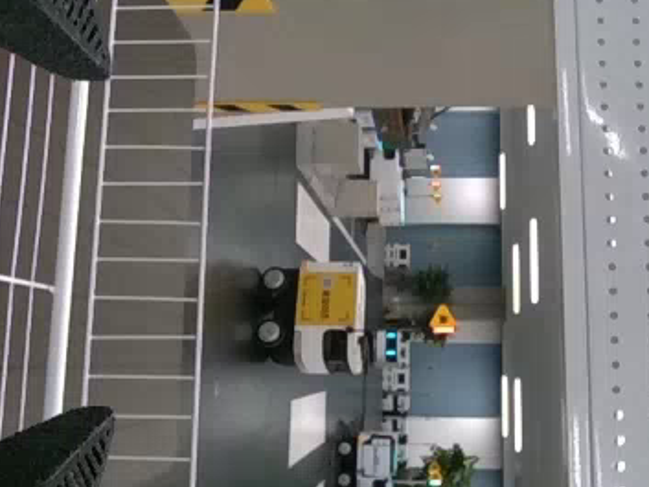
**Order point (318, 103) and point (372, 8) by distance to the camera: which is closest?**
Point (372, 8)

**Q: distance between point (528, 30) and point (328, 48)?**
0.53 metres

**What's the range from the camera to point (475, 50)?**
1.91 metres

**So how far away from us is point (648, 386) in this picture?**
0.45 metres

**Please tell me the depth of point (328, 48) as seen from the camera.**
1.95 metres

